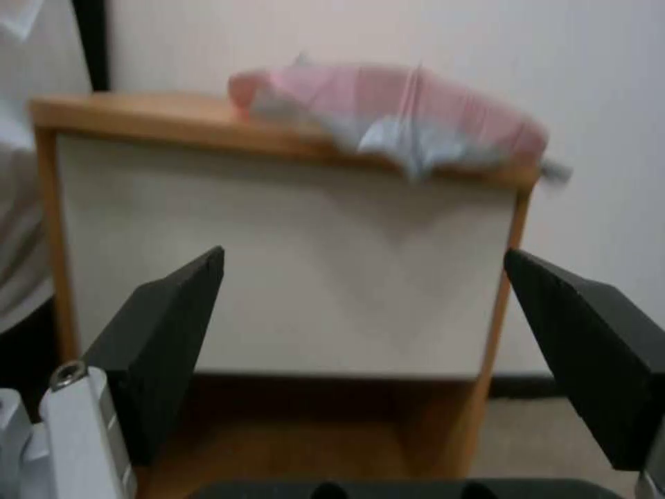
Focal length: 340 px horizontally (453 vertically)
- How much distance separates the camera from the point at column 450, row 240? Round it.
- Somewhere near 28 cm.
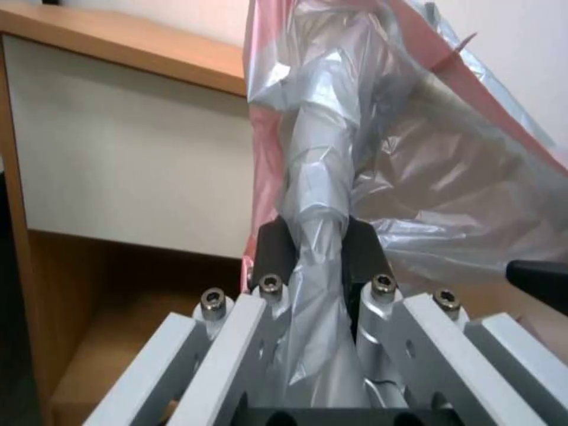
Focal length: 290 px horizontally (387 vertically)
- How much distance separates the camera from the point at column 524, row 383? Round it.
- Somewhere near 7 cm.
